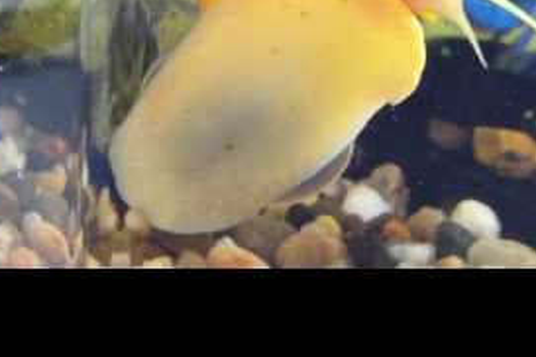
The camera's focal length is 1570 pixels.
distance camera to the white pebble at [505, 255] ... 9.1 inches
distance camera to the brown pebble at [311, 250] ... 9.1 inches
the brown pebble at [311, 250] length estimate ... 0.4 inches
